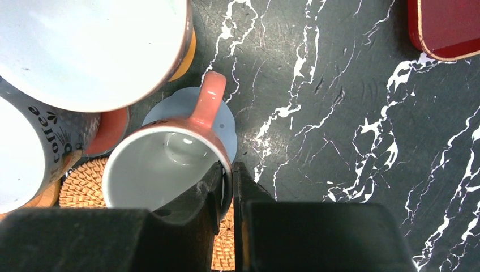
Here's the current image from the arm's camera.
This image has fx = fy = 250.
> gripper pushed 4.4 centimetres where it points... still short of the mug @ 162,158?
a) No
b) Yes
a
> how far is the blue-grey coaster @ 175,106 off the gripper centerline, left or right?
a) 4 centimetres to the left
b) 4 centimetres to the right
a
> How far apart are the fingertips and the orange coaster @ 44,201?
a) 11 centimetres
b) 4 centimetres
c) 7 centimetres
d) 18 centimetres
d
> Which side would I find the mug @ 162,158 on relative to my fingers, left or right?
a) right
b) left
b
> how far ahead of the gripper tips is the blue-grey coaster @ 175,106 along its axis
a) 2 centimetres
b) 7 centimetres
c) 4 centimetres
d) 3 centimetres
b
